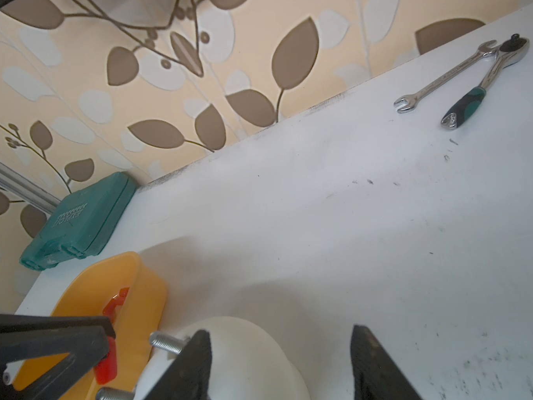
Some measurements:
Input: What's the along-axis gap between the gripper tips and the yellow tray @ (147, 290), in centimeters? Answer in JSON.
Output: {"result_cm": 18.9}
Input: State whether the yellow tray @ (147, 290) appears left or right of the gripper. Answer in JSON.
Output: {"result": "left"}
